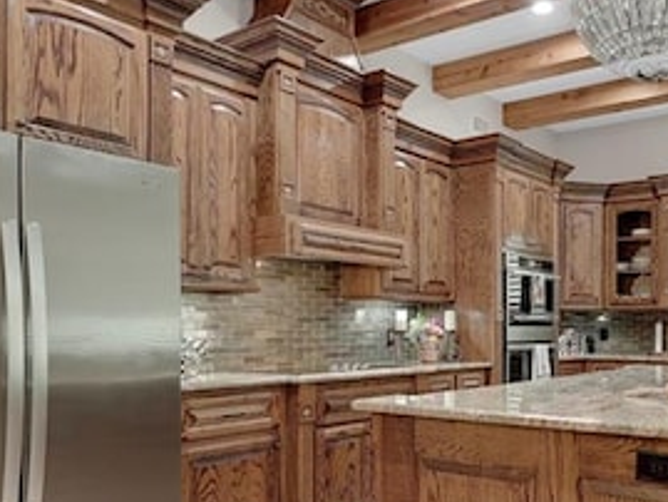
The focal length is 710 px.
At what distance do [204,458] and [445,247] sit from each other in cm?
269

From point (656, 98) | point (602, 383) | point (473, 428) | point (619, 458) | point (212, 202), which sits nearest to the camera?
point (619, 458)

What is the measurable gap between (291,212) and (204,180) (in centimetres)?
51

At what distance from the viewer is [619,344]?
6.80 meters

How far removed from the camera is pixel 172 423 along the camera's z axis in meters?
2.84

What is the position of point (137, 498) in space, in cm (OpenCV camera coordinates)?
(-68, 91, 274)

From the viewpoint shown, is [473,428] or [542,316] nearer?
[473,428]

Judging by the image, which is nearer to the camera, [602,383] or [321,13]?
[602,383]

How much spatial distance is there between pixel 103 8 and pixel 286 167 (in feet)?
4.25

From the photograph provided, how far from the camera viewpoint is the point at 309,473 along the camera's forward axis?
383 cm

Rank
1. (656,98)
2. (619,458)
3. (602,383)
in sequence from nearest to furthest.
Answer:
(619,458), (602,383), (656,98)

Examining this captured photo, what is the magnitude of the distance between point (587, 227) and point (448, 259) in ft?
6.43

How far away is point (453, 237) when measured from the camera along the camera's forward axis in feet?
18.3

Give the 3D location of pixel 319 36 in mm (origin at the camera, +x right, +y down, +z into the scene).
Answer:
(-37, -1280, 4535)

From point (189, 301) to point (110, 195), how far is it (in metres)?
1.49

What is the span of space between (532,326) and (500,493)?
3.85 m

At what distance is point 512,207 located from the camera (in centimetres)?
560

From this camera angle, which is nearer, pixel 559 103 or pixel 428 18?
pixel 428 18

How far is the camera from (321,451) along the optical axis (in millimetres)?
3912

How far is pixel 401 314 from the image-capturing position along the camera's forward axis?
5.40 metres

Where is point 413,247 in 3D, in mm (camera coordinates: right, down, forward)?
(609, -18, 5189)

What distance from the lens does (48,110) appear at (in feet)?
9.98

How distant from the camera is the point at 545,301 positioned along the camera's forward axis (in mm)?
5867
